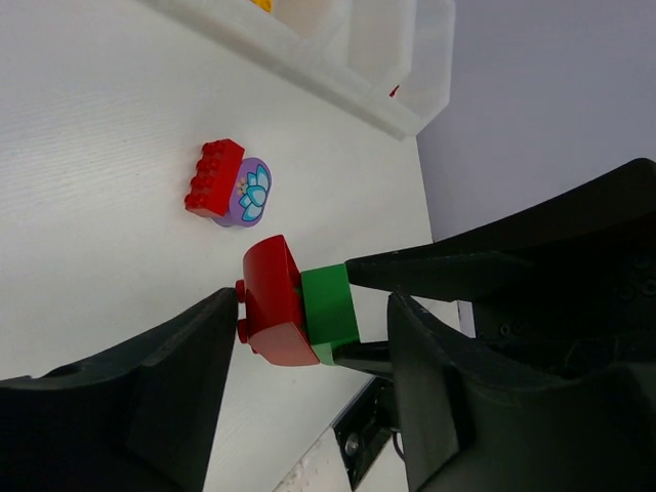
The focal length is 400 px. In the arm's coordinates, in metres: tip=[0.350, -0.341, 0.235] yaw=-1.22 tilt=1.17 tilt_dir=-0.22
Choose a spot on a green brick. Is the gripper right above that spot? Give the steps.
Green brick: at (331, 322)
Spot straight below the gripper: (298, 296)
Offset right in the picture: about 0.007 m
Offset up in the picture: about -0.010 m
Picture right, in the arm's axes = (cos(yaw), sin(yaw)) = (cos(-1.22), sin(-1.22)) = (0.344, -0.939)
Picture up, in the arm's axes = (-sin(yaw), cos(yaw)) = (0.939, 0.344)
Move = offset right * picture right + offset up * picture up = 0.007 * (0.344, -0.939) + (-0.010) * (0.939, 0.344) = (-0.007, -0.010) m
New position = tip + move = (0.350, -0.341) + (-0.007, -0.010) = (0.343, -0.351) m
Length of the move = sqrt((-0.007)^2 + (-0.010)^2) = 0.012 m
Lined up (within 0.02 m)? 0.012 < 0.02, so yes
